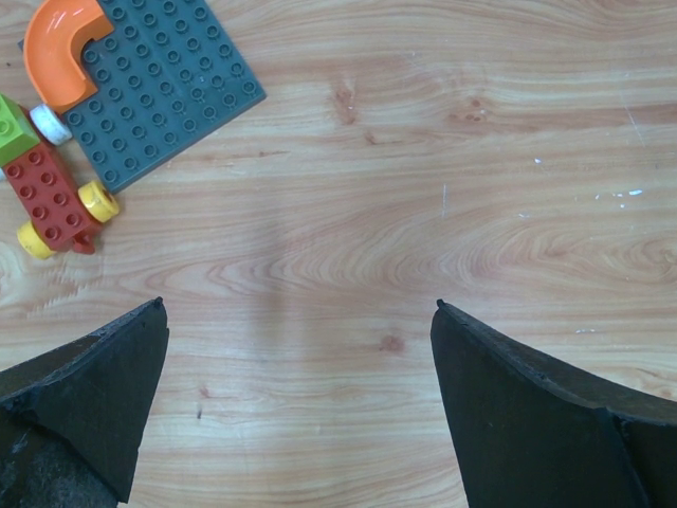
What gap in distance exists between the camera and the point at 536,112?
13.04 inches

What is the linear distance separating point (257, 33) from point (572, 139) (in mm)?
234

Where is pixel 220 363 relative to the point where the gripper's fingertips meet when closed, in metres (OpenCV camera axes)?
(-0.068, 0.056, 0.157)

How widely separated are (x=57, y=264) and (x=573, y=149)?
0.369 meters

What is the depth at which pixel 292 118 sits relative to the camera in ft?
1.053

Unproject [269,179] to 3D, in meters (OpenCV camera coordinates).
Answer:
(-0.049, -0.052, 0.317)

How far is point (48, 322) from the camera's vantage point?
301 mm

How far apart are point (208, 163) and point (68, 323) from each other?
0.485 feet

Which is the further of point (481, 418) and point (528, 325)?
point (528, 325)

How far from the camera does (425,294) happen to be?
317 mm

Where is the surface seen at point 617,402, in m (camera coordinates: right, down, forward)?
(0.045, 0.024, 0.077)

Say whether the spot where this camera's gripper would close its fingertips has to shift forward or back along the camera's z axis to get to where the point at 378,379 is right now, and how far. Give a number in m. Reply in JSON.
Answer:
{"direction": "forward", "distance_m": 0.163}

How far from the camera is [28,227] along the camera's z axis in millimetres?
278

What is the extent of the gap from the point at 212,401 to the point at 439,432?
0.155 m

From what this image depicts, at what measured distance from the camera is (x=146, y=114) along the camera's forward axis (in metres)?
0.306

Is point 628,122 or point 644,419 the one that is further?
point 628,122

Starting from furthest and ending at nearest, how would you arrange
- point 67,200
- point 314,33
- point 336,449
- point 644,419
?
1. point 314,33
2. point 336,449
3. point 67,200
4. point 644,419

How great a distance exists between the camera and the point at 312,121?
1.056 feet

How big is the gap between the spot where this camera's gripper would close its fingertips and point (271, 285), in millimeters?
167

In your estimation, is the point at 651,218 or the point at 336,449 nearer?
the point at 336,449

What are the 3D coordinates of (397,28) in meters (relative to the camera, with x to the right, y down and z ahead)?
(0.041, -0.161, 0.330)

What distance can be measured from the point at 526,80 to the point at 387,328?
0.655 ft

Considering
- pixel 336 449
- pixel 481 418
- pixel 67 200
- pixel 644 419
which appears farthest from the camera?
pixel 336 449

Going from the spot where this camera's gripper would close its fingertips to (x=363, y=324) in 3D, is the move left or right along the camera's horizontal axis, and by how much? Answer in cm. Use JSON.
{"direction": "right", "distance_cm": 2.9}

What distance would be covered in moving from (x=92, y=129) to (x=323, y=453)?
0.890 feet

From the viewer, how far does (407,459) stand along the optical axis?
308mm

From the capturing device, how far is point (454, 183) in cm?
32.4
